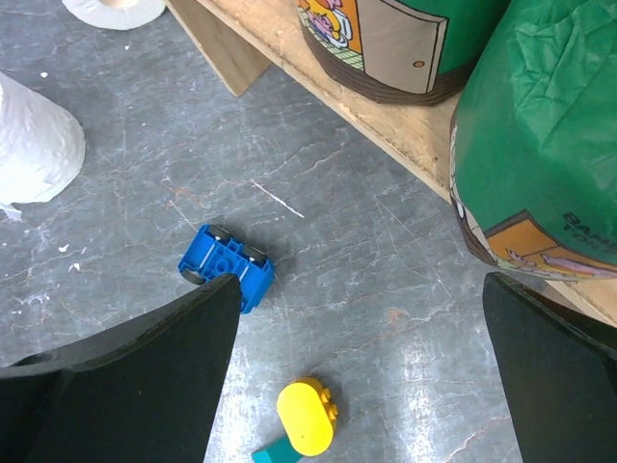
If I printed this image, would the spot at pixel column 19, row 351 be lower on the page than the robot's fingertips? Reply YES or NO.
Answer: YES.
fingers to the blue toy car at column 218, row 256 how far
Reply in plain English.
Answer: The gap from the gripper tips to the blue toy car at column 218, row 256 is around 288 millimetres.
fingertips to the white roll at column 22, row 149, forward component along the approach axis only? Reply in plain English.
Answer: The forward distance from the fingertips along the tool axis to the white roll at column 22, row 149 is 216 millimetres.
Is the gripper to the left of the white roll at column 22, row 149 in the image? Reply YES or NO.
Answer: NO
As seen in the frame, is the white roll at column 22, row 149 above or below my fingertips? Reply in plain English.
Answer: The white roll at column 22, row 149 appears above the fingertips in the frame.
